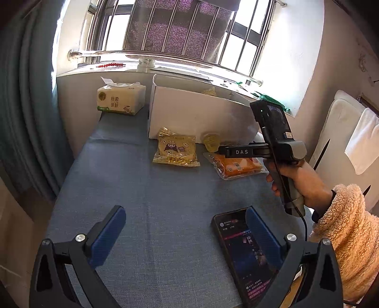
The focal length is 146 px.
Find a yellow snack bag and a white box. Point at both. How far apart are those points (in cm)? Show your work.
Yellow snack bag: at (175, 150), depth: about 27.7 cm
White box: at (196, 113), depth: about 29.6 cm
Gap across the image: about 9.0 cm
Depth gap = 29.6 - 27.7 = 1.9 cm
Distance = sqrt(gap across the image^2 + depth gap^2) = sqrt(9.0^2 + 1.9^2) = 9.2 cm
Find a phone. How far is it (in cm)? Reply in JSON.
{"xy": [246, 256], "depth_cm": 15.0}
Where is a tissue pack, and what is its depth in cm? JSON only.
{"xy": [121, 99], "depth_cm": 35.5}
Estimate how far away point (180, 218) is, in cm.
18.8
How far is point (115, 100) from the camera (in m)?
0.356
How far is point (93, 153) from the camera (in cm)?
23.8
